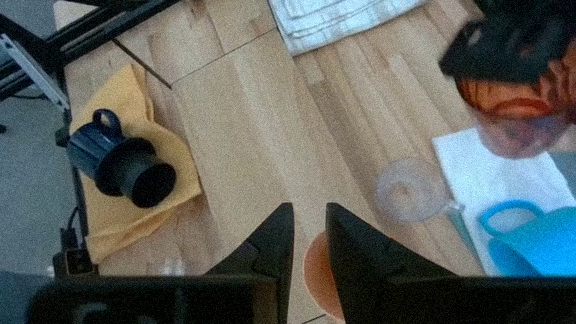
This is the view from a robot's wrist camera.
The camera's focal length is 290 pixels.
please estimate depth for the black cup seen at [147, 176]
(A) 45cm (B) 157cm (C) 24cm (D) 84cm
A
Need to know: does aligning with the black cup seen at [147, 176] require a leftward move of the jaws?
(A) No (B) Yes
B
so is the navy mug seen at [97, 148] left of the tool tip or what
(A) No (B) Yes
B
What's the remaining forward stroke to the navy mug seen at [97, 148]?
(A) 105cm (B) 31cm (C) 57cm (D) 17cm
B
